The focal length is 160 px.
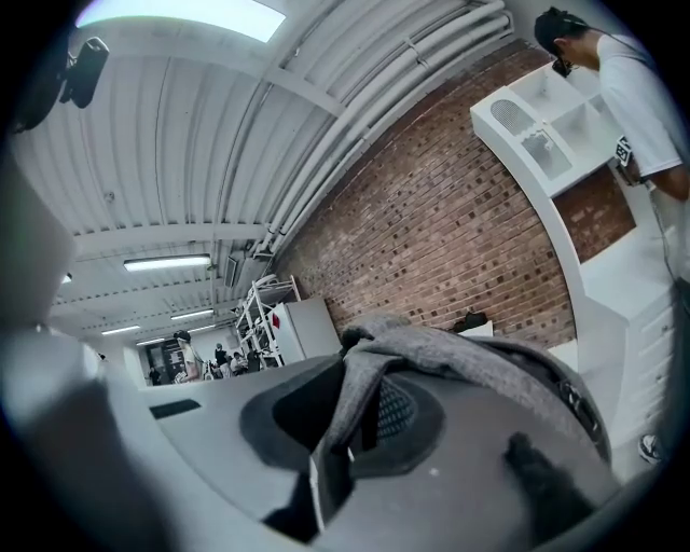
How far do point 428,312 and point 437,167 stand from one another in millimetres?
1129

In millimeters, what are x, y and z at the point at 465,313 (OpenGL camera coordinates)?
(851, -267, -1019)

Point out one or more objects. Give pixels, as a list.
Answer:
- backpack (464, 361)

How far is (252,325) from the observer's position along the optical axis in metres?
2.459

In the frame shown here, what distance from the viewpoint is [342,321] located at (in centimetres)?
191.5

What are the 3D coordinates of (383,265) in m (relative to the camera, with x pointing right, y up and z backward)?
(0.322, 0.096, -1.453)

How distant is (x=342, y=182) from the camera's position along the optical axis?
5.444 feet

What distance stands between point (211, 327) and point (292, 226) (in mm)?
3791

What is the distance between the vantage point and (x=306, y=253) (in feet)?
7.379

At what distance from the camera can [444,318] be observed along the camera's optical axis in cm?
112.6

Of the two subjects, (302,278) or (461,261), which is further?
(302,278)

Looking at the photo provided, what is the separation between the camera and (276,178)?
172.1cm

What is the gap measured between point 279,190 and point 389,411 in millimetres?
2391

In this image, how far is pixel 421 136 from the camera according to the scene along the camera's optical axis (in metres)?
1.028

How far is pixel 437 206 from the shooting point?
3.508ft

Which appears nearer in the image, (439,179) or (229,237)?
(439,179)

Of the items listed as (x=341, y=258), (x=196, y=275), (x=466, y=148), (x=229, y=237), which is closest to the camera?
(x=466, y=148)

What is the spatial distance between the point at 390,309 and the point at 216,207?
2287 millimetres
